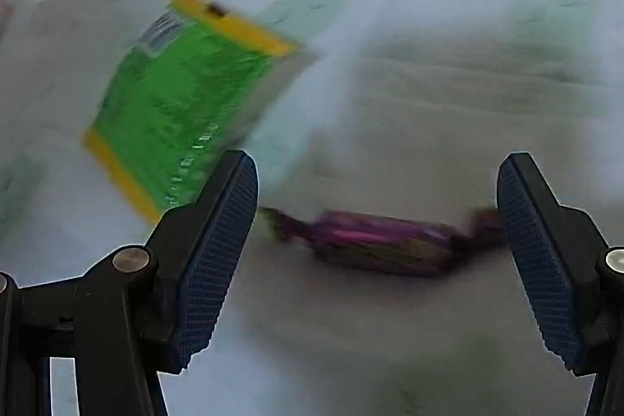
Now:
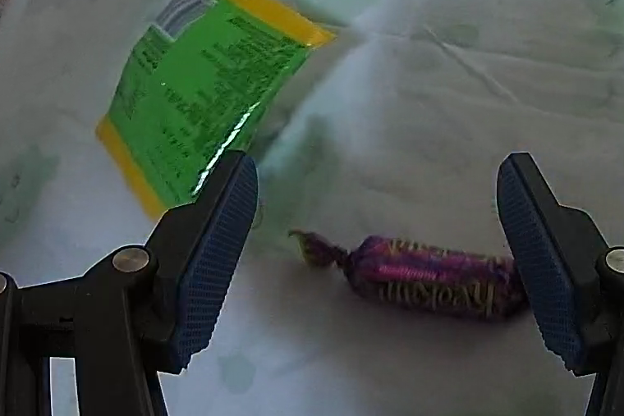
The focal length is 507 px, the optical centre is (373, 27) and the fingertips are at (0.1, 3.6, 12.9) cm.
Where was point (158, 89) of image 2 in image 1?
[143, 96]
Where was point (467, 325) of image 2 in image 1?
[414, 281]
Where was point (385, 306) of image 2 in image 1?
[342, 267]
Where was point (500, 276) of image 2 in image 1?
[440, 238]
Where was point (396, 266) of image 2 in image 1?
[352, 232]
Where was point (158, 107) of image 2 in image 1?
[143, 112]
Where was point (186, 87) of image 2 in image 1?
[168, 93]
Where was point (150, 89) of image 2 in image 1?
[135, 98]
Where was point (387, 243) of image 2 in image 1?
[342, 215]
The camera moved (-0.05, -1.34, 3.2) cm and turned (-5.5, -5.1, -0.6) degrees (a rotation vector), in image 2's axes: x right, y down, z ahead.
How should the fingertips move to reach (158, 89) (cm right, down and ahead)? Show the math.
Match in image 1: (143, 96)
Lens distortion: significant, but it mostly cancels in the depth
With the camera's turn undone = (143, 96) rotated by (5.5, 5.1, 0.6) degrees = (197, 43)
Parallax in y = 43 - 89 = -46 px
Pixels from centre = 43 - 27 = 16 px
Depth = (focal length · move down - pixels from centre · move ahead) / parallax = (507 · (-1.34) - 16 · 3.2) / (-46) = (-679.38 - 51.2) / (-46) = -730.58 / (-46) = 15.9 cm
Right of the camera ≈ -7.2 cm
Down from the camera ≈ 2.1 cm
Offset = (right, down, depth) - fingertips = (-7.2, 2.1, 15.9) - (0.1, 3.6, 12.9) = (-7.3, -1.5, 3.0) cm
Between the fingers? no
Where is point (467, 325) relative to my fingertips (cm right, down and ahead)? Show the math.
Match in image 1: (414, 281)
Lens distortion: too large to triangulate
Depth by eye ≈ 11.4 cm
Right of the camera ≈ 2.4 cm
Down from the camera ≈ 7.8 cm
Offset = (right, down, depth) - fingertips = (2.4, 7.8, 11.4) - (0.1, 3.6, 12.9) = (2.3, 4.2, -1.5) cm
Between the fingers? no
